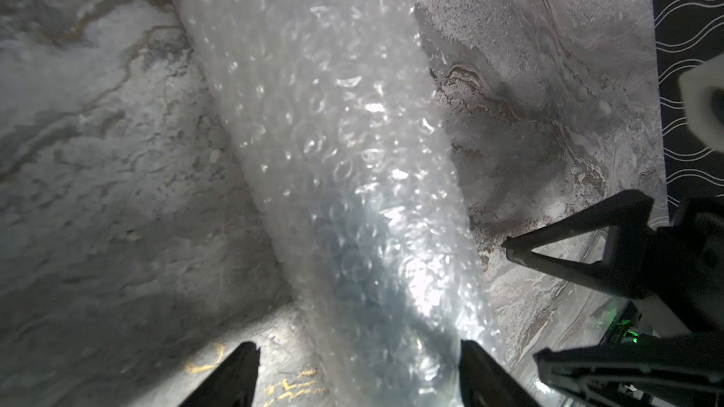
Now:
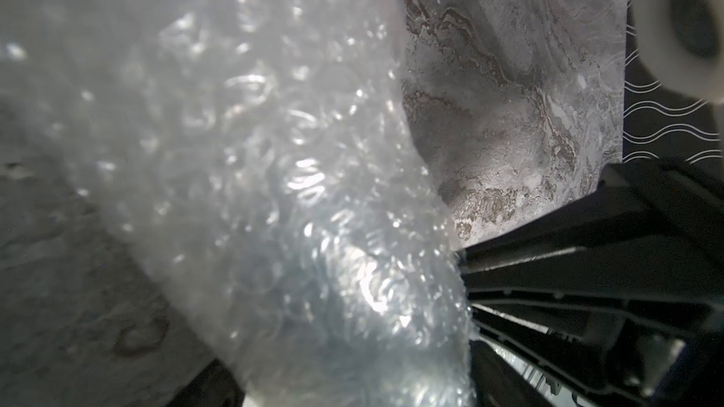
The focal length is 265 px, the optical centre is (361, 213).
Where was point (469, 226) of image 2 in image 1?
[486, 257]
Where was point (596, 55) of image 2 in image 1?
[621, 79]
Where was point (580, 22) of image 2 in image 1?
[598, 51]
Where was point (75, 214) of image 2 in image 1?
[165, 263]
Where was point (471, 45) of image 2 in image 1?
[479, 94]
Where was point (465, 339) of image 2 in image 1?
moved
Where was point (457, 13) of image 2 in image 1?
[463, 68]
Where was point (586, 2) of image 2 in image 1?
[603, 31]
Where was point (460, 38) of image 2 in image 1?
[467, 89]
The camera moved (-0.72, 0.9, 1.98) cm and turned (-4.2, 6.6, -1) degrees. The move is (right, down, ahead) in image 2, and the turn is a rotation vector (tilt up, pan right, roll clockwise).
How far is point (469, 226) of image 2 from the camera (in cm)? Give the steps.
Match in image 1: (486, 257)
Lens distortion: small
Corrected for the turn = (486, 257) rotated by (4.2, -6.6, 1) degrees = (449, 237)
Parallax in x = 449 - 469 = -20 px
Pixels from centre = 449 - 361 = 88 px
Depth = (focal length * move right - pixels from centre * move ahead) / parallax = (265 * (-0.72) - 88 * 1.98) / (-20) = (-190.8 - 174.24) / (-20) = -365.04 / (-20) = 18.3 cm
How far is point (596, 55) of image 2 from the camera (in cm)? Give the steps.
Match in image 1: (621, 79)
Lens distortion: small, but non-square pixels can throw off triangulation
Estimated depth ~ 31.3 cm
